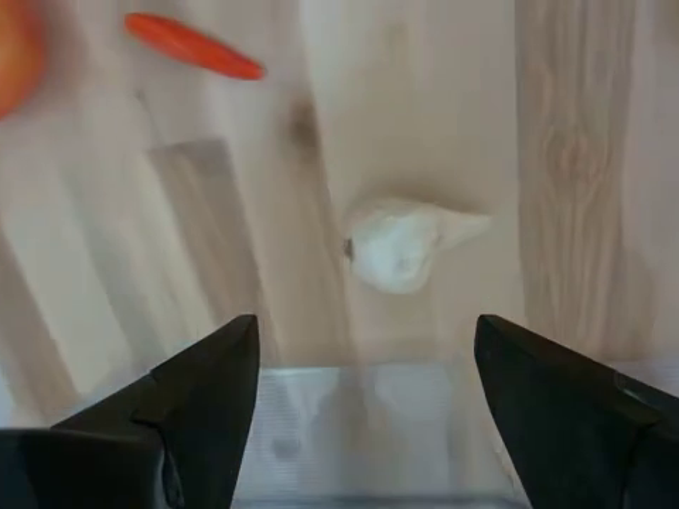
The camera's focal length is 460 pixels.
Which of the two, the spot at pixel (432, 303) or the small white toy garlic bulb at (402, 245), is further from the camera?
1) the small white toy garlic bulb at (402, 245) 2) the spot at pixel (432, 303)
-> 2
What is the depth value of the spot at pixel (147, 342)?
1) 258mm 2) 482mm 3) 902mm 4) 138mm
-> 1
farther from camera: the spot at pixel (318, 313) than the spot at pixel (337, 151)?
1) Yes 2) No
-> 1
